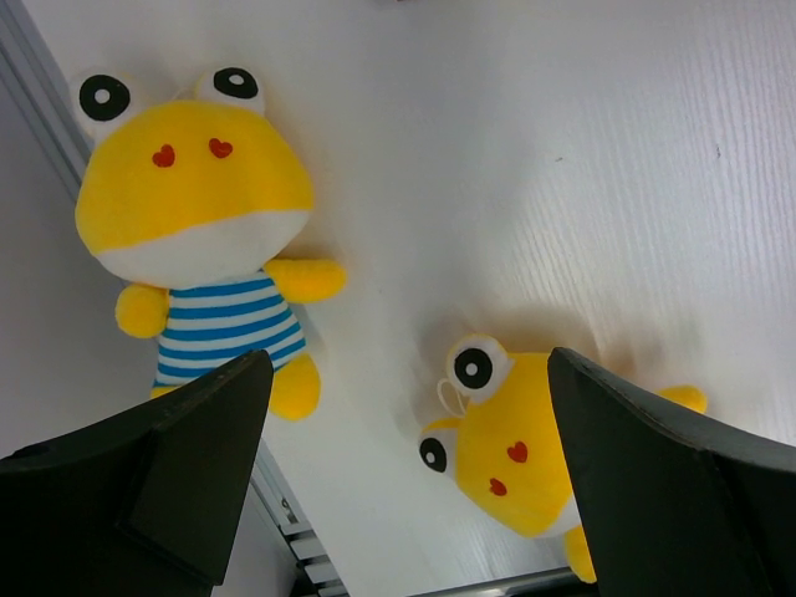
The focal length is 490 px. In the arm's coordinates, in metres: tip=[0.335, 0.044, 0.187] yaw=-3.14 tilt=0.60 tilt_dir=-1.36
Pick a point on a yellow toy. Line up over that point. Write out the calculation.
Yellow toy: at (194, 198)
Going straight down, the gripper lands at: (448, 255)
Gap right in the image ≈ -0.114 m
Gap up in the image ≈ 0.042 m
Image right, in the arm's axes = (cos(yaw), sin(yaw)) = (cos(-3.14), sin(-3.14)) = (-1.000, -0.002)
Image up, in the arm's axes = (-sin(yaw), cos(yaw)) = (0.002, -1.000)
Move = gap right * image right + gap up * image up = -0.114 * (-1.000, -0.002) + 0.042 * (0.002, -1.000) = (0.114, -0.042) m
Target = tip + move = (0.335, 0.044) + (0.114, -0.042) = (0.449, 0.002) m
Length of the move = sqrt(0.114^2 + (-0.042)^2) = 0.121 m
Lined up before the move (within 0.02 m)? 0.121 >= 0.02, so no
